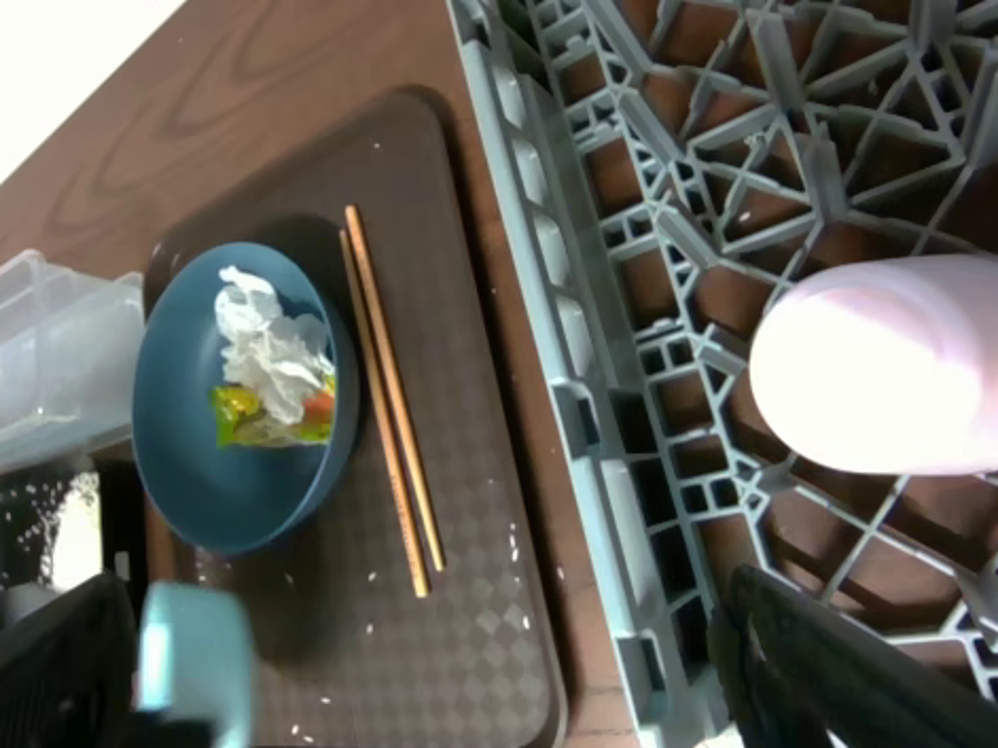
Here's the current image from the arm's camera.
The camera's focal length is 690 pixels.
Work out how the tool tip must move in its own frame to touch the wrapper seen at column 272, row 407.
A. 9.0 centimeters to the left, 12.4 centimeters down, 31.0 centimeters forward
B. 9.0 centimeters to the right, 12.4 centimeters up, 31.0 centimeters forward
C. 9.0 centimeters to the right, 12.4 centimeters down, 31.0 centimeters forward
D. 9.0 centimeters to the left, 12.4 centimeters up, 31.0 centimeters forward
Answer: A.
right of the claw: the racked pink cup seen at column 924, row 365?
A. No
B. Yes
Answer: B.
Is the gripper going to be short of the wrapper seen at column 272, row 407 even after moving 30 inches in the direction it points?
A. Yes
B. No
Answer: B.
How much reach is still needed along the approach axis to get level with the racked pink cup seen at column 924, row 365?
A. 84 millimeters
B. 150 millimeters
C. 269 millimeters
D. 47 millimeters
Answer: A.
